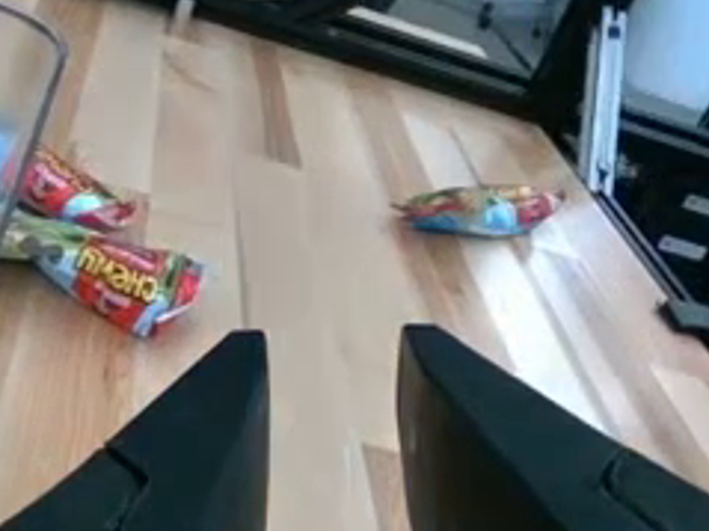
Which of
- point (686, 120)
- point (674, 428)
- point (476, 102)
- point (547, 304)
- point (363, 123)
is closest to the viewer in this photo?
point (674, 428)

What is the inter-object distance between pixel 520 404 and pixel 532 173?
0.647 metres

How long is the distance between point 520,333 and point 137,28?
1.181 feet

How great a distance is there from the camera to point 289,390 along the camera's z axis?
38.7cm

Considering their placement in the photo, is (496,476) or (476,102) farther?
(476,102)

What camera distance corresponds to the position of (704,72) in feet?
11.438

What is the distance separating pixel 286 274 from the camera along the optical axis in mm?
464

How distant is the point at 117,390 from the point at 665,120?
0.683 m

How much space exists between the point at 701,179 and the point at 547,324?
1.380 feet

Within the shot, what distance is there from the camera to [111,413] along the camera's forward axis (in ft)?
1.102

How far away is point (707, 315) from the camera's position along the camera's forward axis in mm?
583

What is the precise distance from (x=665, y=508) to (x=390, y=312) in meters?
0.400

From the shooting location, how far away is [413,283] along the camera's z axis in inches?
19.85

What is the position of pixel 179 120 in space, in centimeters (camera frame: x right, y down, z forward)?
(-10.6, -8.7, 56.6)

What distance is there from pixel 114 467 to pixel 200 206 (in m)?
0.422

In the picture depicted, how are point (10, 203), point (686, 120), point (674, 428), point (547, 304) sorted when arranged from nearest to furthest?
point (10, 203) < point (674, 428) < point (547, 304) < point (686, 120)

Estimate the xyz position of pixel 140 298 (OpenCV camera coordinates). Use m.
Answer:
(-0.083, 0.012, 0.368)

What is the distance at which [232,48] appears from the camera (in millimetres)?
710

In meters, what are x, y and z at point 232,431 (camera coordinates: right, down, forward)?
(-0.010, 0.013, 0.078)

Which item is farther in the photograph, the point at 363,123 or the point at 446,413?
the point at 363,123

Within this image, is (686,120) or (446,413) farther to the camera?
(686,120)

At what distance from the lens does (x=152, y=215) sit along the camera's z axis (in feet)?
1.517

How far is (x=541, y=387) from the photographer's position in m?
0.463
